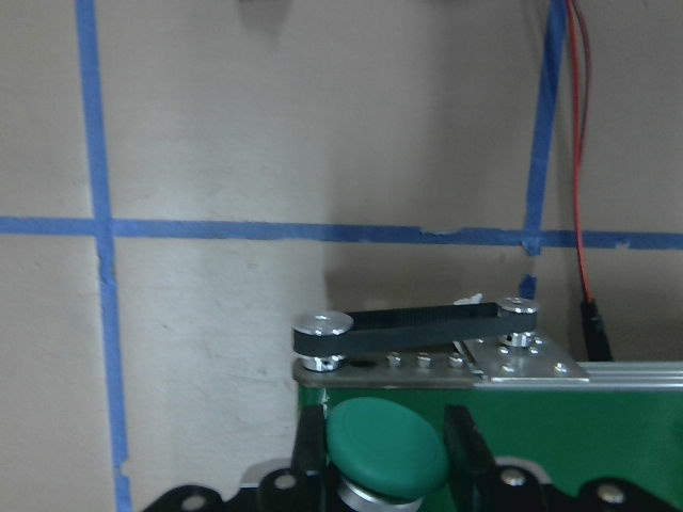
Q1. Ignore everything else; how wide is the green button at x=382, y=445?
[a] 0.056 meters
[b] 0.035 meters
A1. b

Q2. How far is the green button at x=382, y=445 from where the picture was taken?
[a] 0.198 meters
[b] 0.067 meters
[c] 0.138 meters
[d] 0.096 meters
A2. c

